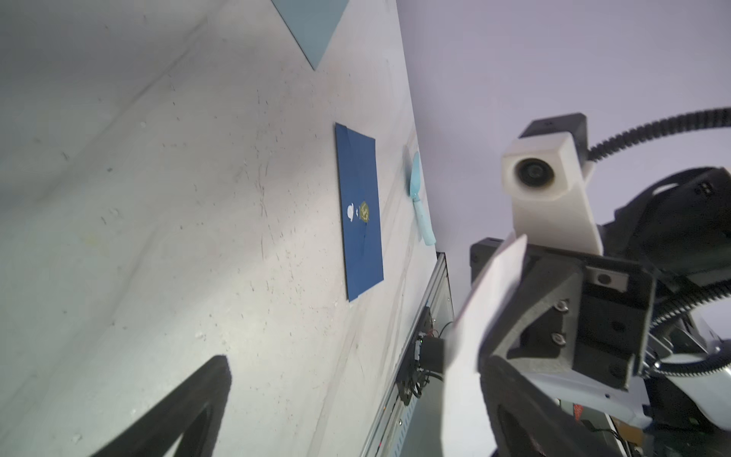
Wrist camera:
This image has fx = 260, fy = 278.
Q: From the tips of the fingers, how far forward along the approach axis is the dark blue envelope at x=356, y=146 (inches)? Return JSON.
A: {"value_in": 12.6}
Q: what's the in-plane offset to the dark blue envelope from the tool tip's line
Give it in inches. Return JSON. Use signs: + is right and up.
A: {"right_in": -0.2, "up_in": 0.6}
